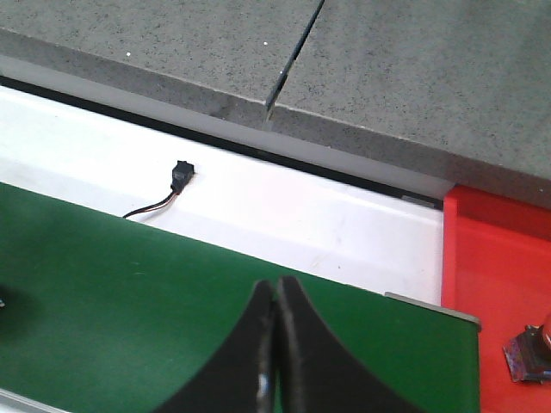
From the viewpoint of this photo, the red tray at 495,275 is 45 centimetres away.
Looking through the camera, the point at 259,154 is about 53 centimetres away.
The picture puts the point at 241,285 at a depth of 34 centimetres.
Ranking the point at 27,146 and the point at 493,344 by depth, the farther comes out as the point at 27,146.
The camera sees the point at 190,149 at a depth of 53 centimetres.
The segment joining the red tray at 495,275 and the point at 190,149 has a length of 37 centimetres.
